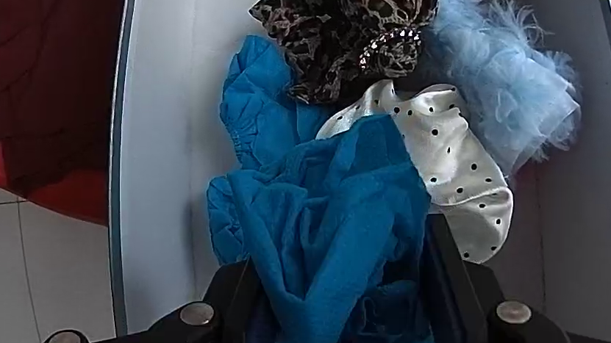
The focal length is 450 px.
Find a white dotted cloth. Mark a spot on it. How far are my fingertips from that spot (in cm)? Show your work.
Where the fingertips would meet: pixel (351, 232), depth ≈ 13.1 cm
White dotted cloth: pixel (453, 159), depth ≈ 18.7 cm
Ahead = object depth − fingertip depth = 18.7 − 13.1 = 5.6 cm
Right of the fingertips ≈ 4.3 cm
Down from the fingertips ≈ -1.6 cm
Straight-line distance = √(ahead² + right² + down²) = √(5.6² + 4.3² + (-1.6)²) = 7.2 cm
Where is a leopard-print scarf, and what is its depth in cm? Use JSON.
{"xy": [356, 11], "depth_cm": 20.3}
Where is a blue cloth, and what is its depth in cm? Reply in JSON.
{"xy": [319, 200], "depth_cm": 9.5}
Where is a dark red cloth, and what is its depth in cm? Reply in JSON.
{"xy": [48, 70], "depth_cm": 47.4}
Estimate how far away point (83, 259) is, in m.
0.743
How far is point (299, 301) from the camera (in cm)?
7.5
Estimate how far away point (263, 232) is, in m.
0.087
